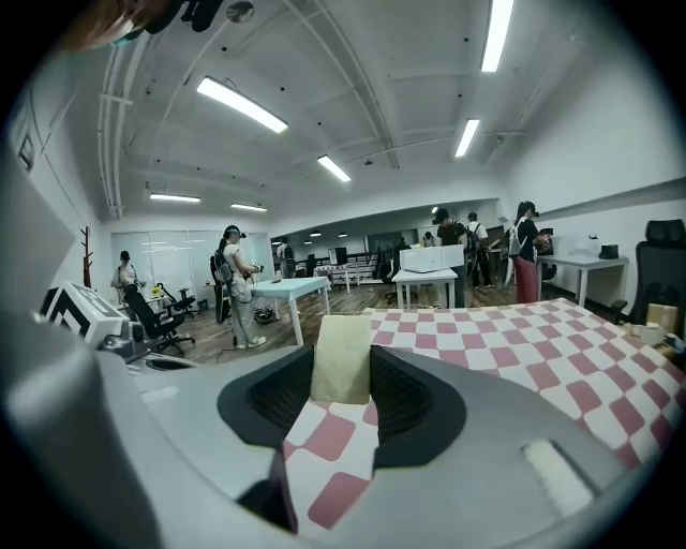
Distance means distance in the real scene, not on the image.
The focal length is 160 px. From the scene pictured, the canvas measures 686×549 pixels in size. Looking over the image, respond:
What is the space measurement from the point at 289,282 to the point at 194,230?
450.9cm

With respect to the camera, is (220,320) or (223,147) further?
(223,147)

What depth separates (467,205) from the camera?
4.00 m

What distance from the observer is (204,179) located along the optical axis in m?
3.29

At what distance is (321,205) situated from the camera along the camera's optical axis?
205.72 inches

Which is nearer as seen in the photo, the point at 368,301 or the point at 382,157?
the point at 368,301

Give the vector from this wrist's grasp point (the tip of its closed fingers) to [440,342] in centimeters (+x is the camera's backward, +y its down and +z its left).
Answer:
(-31.7, 16.6, -30.0)

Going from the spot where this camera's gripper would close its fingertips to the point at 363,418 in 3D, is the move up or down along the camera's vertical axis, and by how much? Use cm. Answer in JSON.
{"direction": "down", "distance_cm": 21.9}

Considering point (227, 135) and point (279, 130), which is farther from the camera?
point (227, 135)

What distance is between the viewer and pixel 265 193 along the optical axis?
5.16 meters

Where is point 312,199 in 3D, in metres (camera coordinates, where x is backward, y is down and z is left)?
(-5.303, -2.436, 1.055)

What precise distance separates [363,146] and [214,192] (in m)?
4.80

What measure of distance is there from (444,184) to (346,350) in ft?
16.73

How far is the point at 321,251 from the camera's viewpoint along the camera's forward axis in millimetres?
6238

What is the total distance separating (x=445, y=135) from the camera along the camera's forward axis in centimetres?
262.0

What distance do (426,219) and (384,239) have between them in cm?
157.6

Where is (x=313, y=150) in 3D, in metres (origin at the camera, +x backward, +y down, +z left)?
(-3.399, -2.918, 0.717)

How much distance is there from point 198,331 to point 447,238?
14.756ft

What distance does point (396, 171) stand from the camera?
4132 mm

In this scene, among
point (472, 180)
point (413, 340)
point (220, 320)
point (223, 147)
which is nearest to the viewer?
point (413, 340)

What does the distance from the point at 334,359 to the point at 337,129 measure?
3947 millimetres

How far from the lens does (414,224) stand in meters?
5.08

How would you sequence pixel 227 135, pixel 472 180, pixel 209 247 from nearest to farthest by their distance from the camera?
1. pixel 227 135
2. pixel 472 180
3. pixel 209 247

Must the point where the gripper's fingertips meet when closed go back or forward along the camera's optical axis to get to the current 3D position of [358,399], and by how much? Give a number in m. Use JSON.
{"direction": "back", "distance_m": 0.019}

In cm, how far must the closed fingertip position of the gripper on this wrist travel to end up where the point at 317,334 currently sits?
226.3

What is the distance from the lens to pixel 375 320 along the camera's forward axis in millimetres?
675

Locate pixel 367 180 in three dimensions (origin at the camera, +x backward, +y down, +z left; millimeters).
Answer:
(-4509, -2709, -729)
